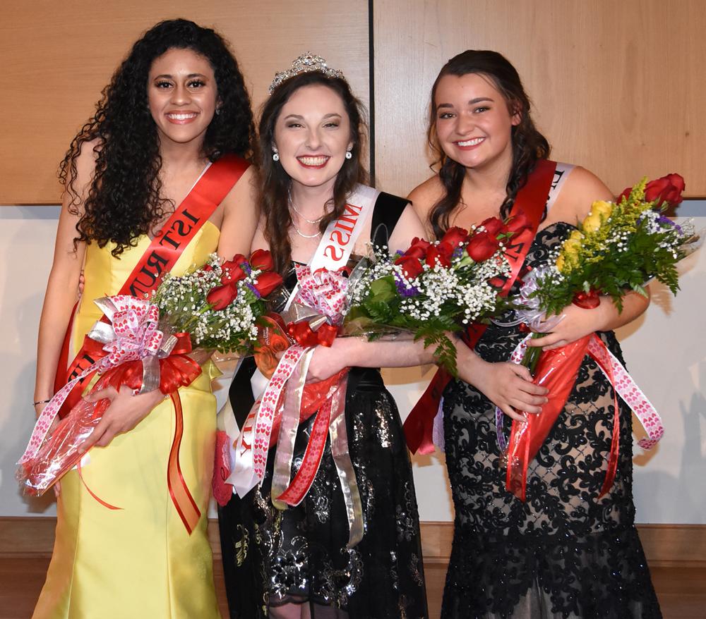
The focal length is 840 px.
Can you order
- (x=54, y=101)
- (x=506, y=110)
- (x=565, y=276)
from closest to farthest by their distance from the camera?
1. (x=565, y=276)
2. (x=506, y=110)
3. (x=54, y=101)

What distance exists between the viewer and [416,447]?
2125mm

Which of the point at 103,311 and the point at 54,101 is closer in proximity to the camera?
the point at 103,311

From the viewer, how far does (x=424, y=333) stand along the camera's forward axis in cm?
162

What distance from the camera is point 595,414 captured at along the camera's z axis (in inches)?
72.6

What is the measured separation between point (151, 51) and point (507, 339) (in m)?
1.09

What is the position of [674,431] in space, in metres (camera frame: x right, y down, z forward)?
(1.23, 0.47, 3.20)

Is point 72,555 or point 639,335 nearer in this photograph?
point 72,555

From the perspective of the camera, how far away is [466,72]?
1990mm

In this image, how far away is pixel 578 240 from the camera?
166 cm

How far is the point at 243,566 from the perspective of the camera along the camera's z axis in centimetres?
176

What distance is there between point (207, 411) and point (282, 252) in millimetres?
400

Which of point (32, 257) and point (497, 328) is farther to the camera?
point (32, 257)

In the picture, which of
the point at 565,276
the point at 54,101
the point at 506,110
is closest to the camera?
the point at 565,276

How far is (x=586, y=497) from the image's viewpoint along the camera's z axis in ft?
5.89

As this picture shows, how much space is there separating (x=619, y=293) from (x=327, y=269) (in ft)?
2.05

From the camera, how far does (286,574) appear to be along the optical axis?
5.61 feet

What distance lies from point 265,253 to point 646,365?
197 centimetres

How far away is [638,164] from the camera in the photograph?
9.27 ft

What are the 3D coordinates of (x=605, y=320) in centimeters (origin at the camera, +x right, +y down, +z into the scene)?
(54, 2, 179)

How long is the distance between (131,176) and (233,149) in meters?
0.27

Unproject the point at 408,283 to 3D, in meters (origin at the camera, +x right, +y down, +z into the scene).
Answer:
(0.11, -0.05, 1.59)

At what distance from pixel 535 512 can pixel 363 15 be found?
1.82 m
